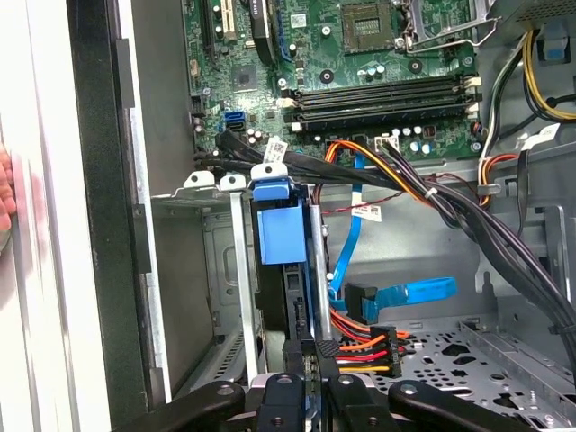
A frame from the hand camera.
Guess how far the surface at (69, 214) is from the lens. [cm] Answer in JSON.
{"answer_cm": 34.4}
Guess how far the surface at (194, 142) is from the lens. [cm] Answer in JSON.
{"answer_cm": 30.8}
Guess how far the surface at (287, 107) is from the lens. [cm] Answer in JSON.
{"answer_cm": 29.3}
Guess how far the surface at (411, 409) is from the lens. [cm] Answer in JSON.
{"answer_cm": 10.1}
